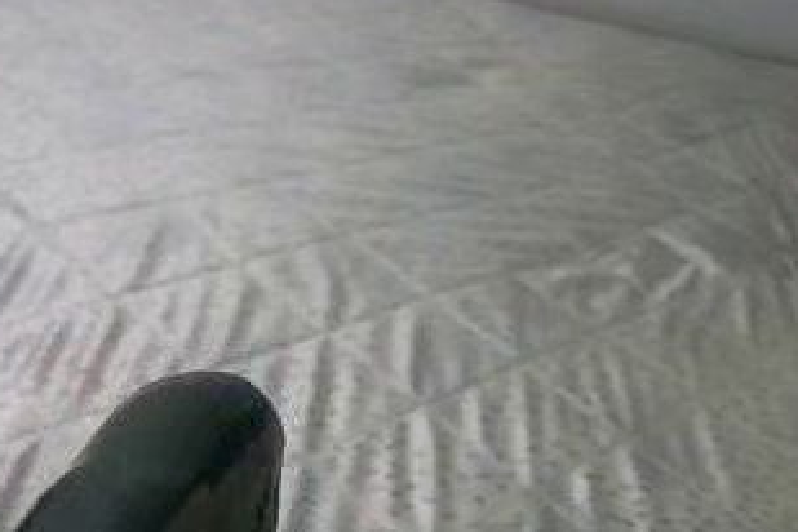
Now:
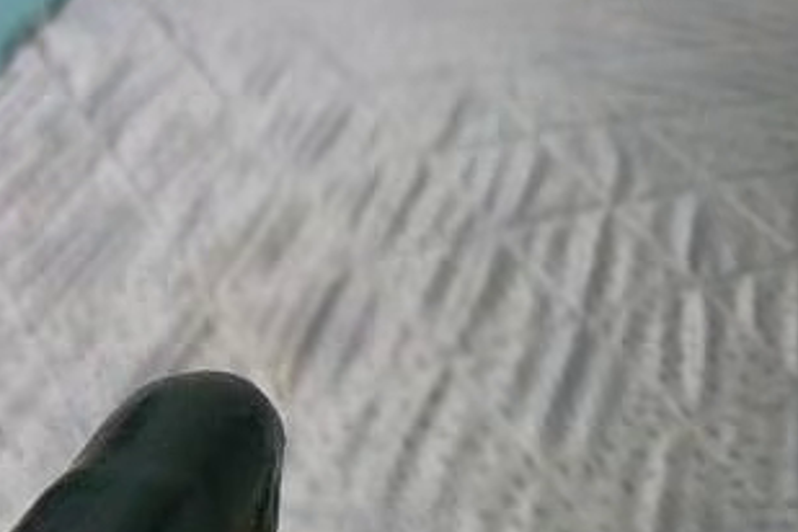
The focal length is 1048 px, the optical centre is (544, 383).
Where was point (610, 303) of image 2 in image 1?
[333, 438]
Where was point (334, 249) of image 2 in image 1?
[19, 417]
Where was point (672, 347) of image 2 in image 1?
[401, 477]
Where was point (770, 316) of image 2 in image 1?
[499, 428]
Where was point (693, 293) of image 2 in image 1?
[418, 414]
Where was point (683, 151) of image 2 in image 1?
[397, 263]
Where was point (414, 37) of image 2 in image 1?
[100, 166]
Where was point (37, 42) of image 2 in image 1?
out of view
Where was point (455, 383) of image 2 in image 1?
out of view
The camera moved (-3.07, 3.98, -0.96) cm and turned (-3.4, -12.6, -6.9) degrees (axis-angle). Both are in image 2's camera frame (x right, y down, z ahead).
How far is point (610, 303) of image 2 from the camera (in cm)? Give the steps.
In image 1: (333, 438)
Lens distortion: small
Corrected for the turn = (333, 438) rotated by (3.4, 12.6, 6.9) degrees = (565, 364)
Disparity in y = 364 - 303 = 61 px
Pixels from centre = 364 - 383 = -19 px
Depth = (focal length × move down - pixels from centre × move ahead) / disparity = (1048 × 3.98 - (-19) × (-0.96)) / 61 = (4171.04 - 18.24) / 61 = 4152.8 / 61 = 68.1 cm
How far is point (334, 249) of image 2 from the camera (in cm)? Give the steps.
In image 1: (19, 417)
Lens distortion: small
Corrected for the turn = (19, 417) rotated by (3.4, 12.6, 6.9) degrees = (285, 309)
Disparity in y = 309 - 249 = 60 px
Pixels from centre = 309 - 383 = -74 px
Depth = (focal length × move down - pixels from centre × move ahead) / disparity = (1048 × 3.98 - (-74) × (-0.96)) / 60 = (4171.04 - 71.04) / 60 = 4100 / 60 = 68.3 cm
